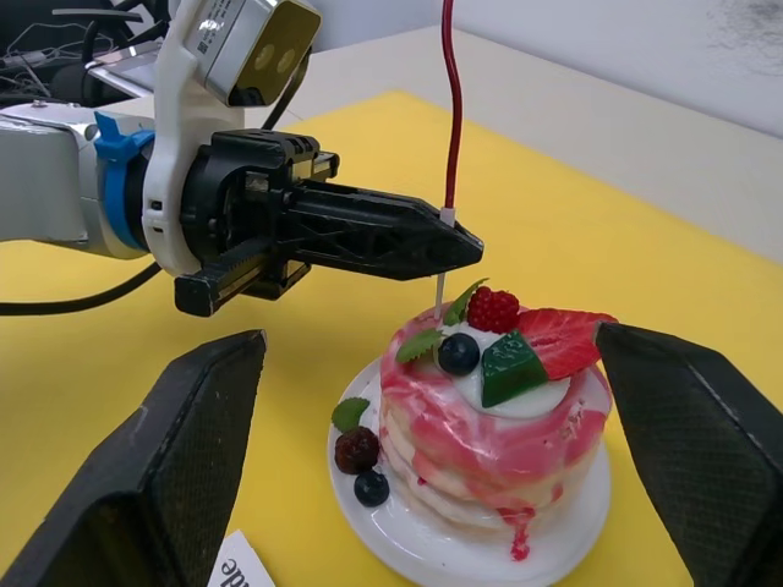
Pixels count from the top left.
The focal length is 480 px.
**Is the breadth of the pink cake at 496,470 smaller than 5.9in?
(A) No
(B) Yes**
B

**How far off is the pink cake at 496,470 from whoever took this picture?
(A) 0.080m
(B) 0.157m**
B

